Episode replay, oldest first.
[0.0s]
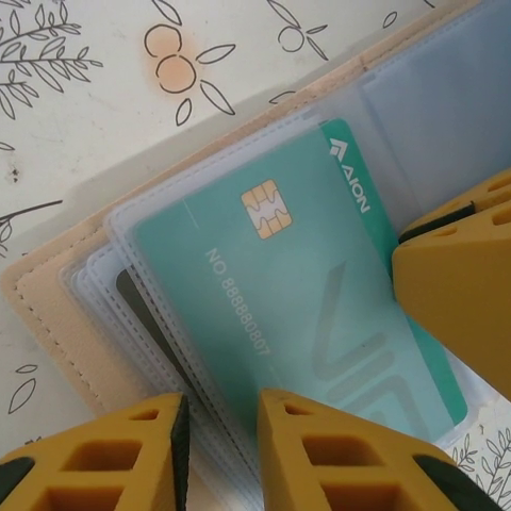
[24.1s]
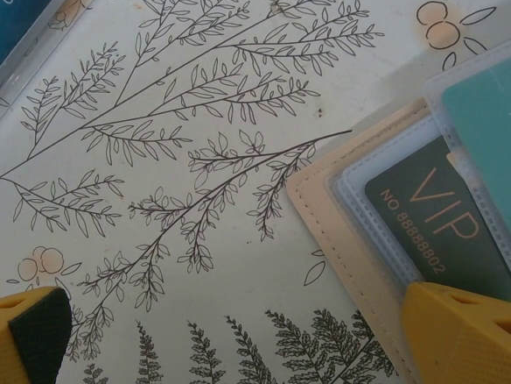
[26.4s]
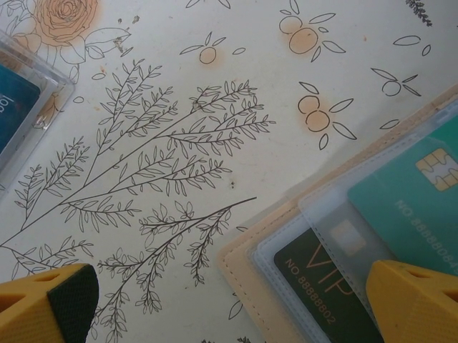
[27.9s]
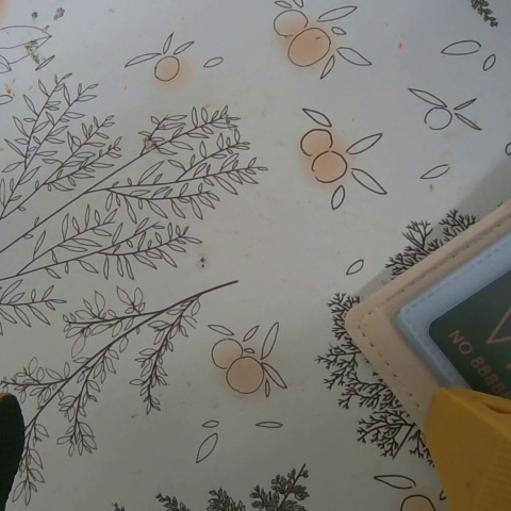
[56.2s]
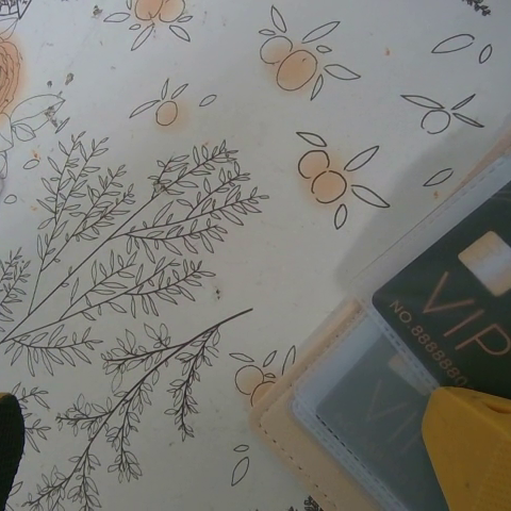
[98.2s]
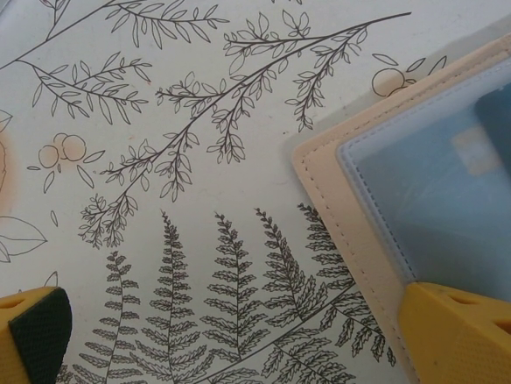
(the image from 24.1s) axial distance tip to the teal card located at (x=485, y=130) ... 0.6 inches
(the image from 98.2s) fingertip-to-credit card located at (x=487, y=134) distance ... 3.1 inches
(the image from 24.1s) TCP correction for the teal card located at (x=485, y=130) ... right: 2.5 inches, then up: 1.7 inches
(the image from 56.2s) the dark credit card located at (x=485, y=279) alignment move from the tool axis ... right: 2.2 inches, then up: 1.1 inches
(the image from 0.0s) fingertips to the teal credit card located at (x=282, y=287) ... 1.2 inches
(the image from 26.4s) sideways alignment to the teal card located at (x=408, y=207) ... right: 2.3 inches
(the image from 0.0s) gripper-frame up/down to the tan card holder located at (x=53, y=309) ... up: 0.7 inches
